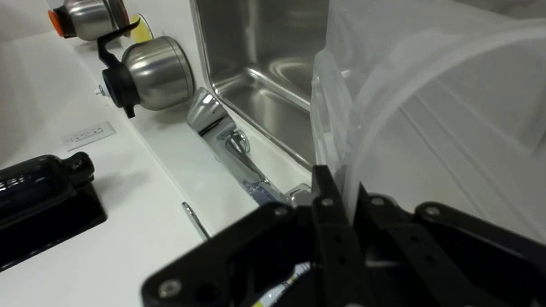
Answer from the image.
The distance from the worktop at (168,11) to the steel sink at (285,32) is 11 in.
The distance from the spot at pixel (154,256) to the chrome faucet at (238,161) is 11 in.
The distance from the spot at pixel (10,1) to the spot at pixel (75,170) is 47 in.
